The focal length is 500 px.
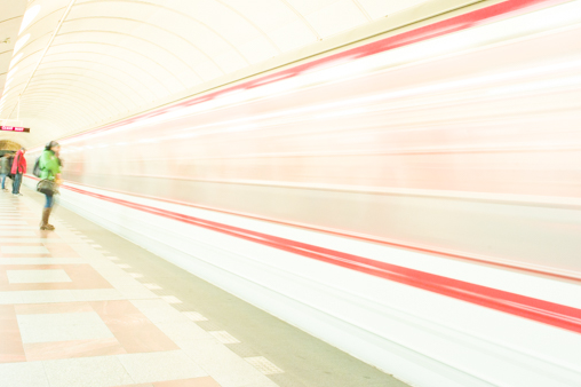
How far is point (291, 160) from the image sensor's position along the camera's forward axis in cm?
532

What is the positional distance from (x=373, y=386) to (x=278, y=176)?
99.6 inches

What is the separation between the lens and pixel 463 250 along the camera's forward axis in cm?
321

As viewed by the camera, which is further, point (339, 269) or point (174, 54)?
point (174, 54)

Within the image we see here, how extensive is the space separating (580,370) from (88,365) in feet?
9.59

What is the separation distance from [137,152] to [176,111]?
255 centimetres

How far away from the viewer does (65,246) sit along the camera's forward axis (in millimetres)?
8493

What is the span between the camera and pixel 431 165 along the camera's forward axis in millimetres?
3515

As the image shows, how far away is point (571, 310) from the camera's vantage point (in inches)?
104

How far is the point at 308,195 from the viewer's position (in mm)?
5014

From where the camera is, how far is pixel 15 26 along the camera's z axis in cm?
733

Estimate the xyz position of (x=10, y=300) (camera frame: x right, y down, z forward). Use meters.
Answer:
(-2.84, 1.08, 4.86)

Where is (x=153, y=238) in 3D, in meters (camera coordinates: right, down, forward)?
(-2.47, 0.79, 8.79)

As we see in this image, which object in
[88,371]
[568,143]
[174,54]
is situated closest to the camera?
[568,143]

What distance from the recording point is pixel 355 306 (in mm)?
4133

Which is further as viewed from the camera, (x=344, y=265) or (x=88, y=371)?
(x=344, y=265)

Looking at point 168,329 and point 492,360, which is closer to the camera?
point 492,360

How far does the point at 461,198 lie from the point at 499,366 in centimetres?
97

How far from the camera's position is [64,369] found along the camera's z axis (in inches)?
132

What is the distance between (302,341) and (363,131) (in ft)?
6.28

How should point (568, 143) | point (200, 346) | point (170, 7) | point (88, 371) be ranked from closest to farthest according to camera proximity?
1. point (568, 143)
2. point (88, 371)
3. point (200, 346)
4. point (170, 7)

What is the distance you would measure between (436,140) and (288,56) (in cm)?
251

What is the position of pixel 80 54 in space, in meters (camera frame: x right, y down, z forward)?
(-6.59, -4.36, 14.73)
